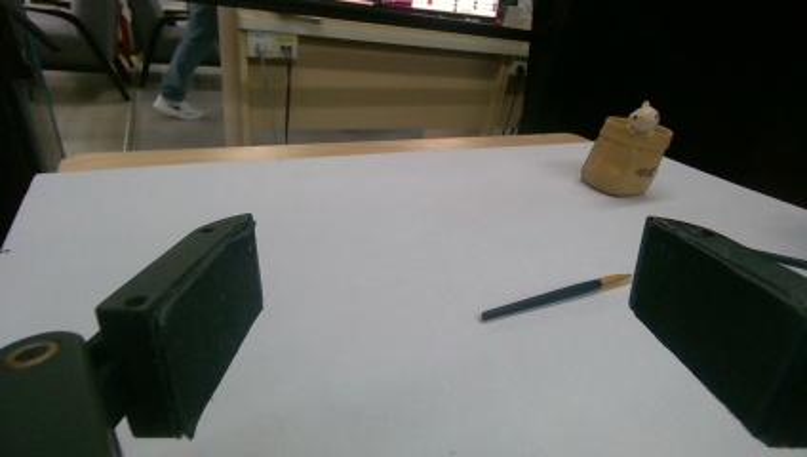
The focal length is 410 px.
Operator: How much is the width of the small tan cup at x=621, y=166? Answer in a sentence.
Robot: Side to side, the width of the small tan cup at x=621, y=166 is about 0.074 metres.
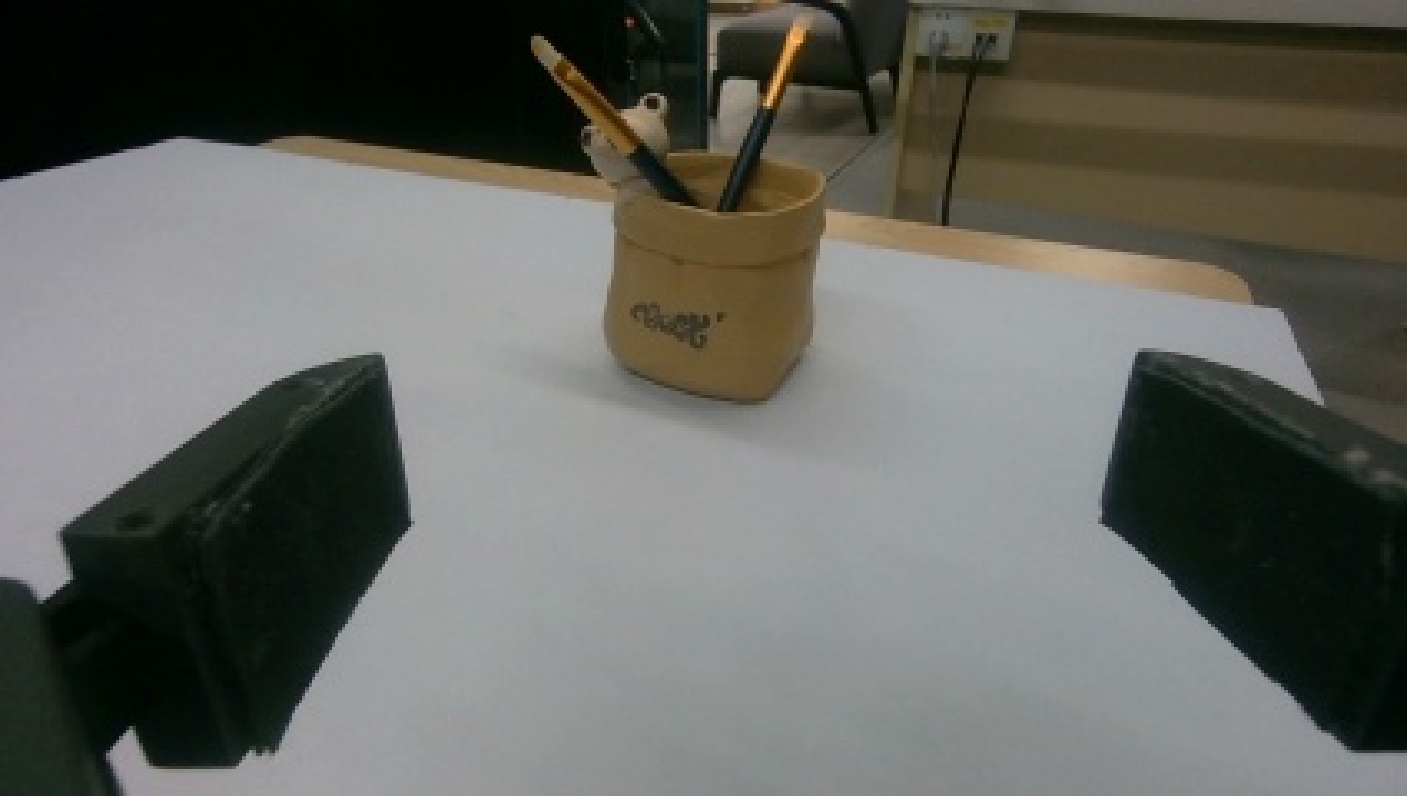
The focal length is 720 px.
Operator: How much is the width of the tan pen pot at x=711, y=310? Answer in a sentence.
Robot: Side to side, the width of the tan pen pot at x=711, y=310 is about 0.073 metres.
